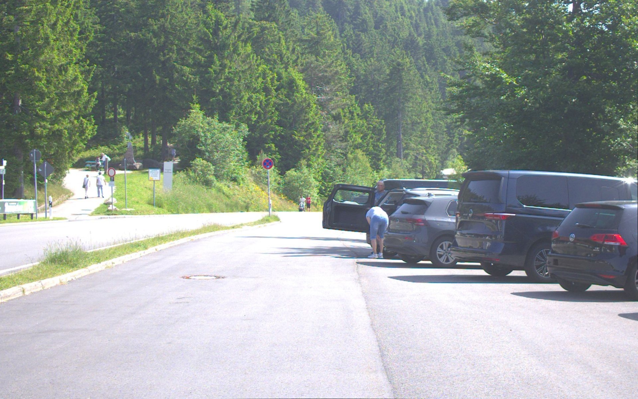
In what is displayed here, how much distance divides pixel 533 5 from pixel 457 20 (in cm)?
791

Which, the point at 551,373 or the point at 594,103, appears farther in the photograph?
the point at 594,103

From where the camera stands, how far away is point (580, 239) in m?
16.4

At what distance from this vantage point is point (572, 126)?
29.3m

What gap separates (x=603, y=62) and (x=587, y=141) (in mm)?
2246

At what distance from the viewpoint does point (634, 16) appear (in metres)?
28.2

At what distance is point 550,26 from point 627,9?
87.7 inches

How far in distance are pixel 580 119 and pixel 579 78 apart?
1689 mm

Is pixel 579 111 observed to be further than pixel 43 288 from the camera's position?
Yes

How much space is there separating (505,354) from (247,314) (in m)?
4.07

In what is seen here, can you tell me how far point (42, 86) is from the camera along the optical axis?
67.1m

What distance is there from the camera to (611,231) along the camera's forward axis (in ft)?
52.6

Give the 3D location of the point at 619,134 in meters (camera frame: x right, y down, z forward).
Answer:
(7.74, -1.56, 29.13)

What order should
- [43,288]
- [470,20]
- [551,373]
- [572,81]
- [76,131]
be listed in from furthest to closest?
[76,131] > [470,20] > [572,81] > [43,288] > [551,373]

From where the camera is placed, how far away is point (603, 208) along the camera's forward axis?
16496 millimetres

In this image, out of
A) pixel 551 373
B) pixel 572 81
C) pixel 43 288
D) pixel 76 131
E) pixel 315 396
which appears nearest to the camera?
pixel 315 396

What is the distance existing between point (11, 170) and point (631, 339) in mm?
57779

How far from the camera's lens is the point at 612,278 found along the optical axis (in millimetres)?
15900

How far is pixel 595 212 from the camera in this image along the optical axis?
1662 cm

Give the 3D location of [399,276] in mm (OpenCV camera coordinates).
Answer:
(1435, 1407, 19809)

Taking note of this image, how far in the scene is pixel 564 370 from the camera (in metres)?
9.50

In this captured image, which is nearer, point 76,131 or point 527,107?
point 527,107

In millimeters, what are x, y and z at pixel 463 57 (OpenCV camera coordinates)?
(5231, -4912, 40648)
